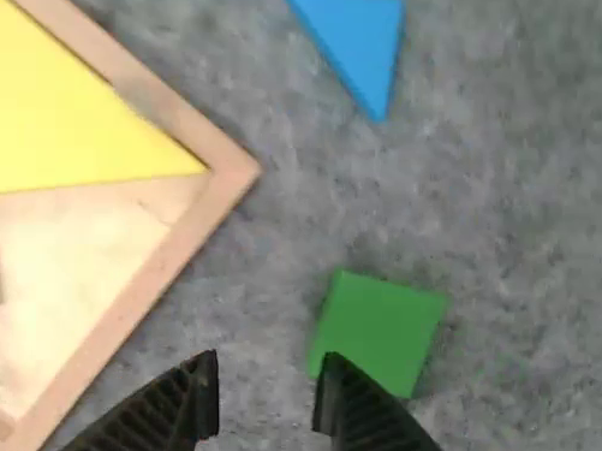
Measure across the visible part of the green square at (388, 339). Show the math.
Real size ~ 3.7 cm
Opposite edges: (317, 321), (429, 350)
Size in the image = sqrt((429 - 317)**2 + (350 - 321)**2) = 116 px
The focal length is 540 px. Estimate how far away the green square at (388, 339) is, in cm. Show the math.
Depth = focal length * real size / size in the image = 540 * 3.7 / 116 = 17.2 cm
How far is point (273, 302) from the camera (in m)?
0.17
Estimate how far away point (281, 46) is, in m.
0.16
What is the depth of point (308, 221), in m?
0.17
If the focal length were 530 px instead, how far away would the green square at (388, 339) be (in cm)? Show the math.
Depth = focal length * real size / size in the image = 530 * 3.7 / 116 = 16.9 cm
